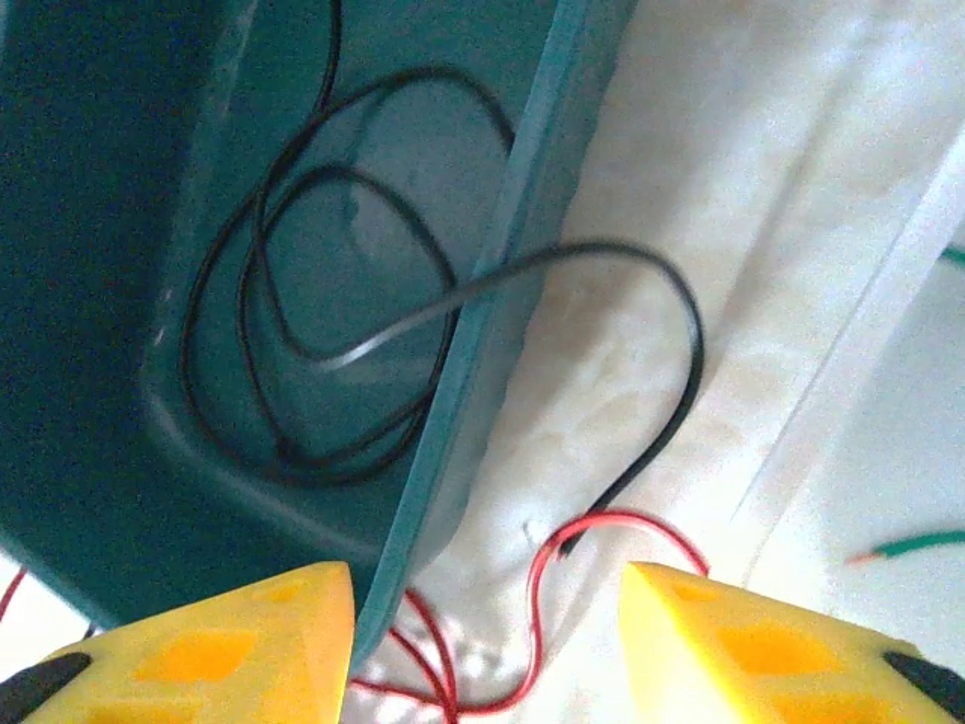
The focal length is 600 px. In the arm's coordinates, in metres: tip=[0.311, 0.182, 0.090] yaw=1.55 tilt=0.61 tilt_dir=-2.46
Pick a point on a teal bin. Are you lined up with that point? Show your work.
Teal bin: at (148, 112)
Where the gripper would land, going straight down: (599, 496)
Offset right in the picture ≈ -0.146 m
Offset up in the picture ≈ 0.122 m
Picture right, in the arm's axes = (cos(yaw), sin(yaw)) = (cos(1.55), sin(1.55)) = (0.021, 1.000)
Picture up, in the arm's axes = (-sin(yaw), cos(yaw)) = (-1.000, 0.021)
Move = offset right × picture right + offset up × picture up = -0.146 × (0.021, 1.000) + 0.122 × (-1.000, 0.021) = (-0.125, -0.143) m
Goal = tip + move = (0.311, 0.182) + (-0.125, -0.143) = (0.186, 0.039) m
Distance to move = √((-0.125)² + (-0.143)²) = 0.190 m
Lined up (within 0.02 m)? 0.190 ≥ 0.02, so no
